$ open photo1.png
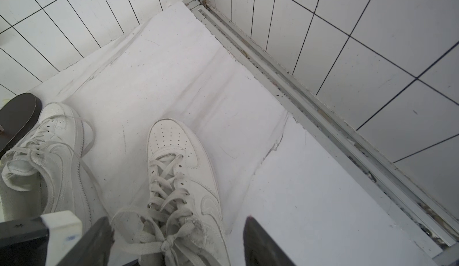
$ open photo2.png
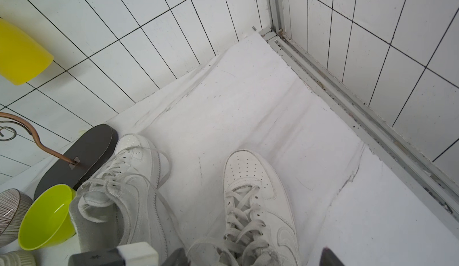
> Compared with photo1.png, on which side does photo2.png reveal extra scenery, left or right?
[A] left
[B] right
[A]
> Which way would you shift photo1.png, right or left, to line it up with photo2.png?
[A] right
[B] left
[A]
